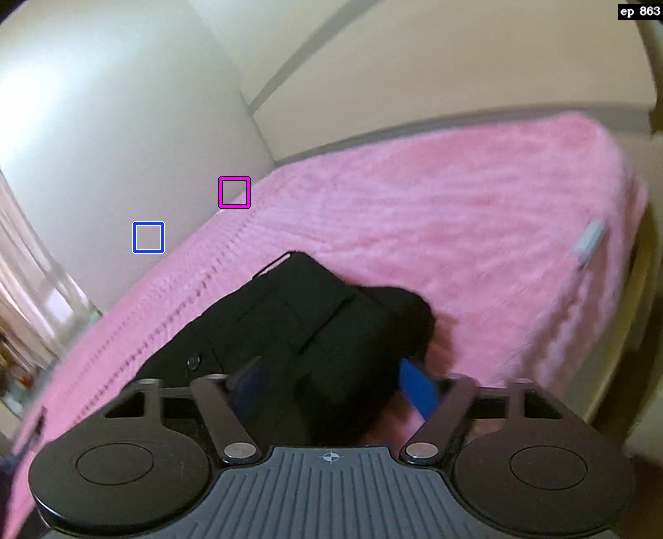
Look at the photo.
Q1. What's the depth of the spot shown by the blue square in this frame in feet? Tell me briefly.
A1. About 4.2 feet from the camera.

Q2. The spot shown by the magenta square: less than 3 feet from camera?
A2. nope

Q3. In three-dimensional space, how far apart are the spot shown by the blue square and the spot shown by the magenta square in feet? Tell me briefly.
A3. Close to 1.5 feet.

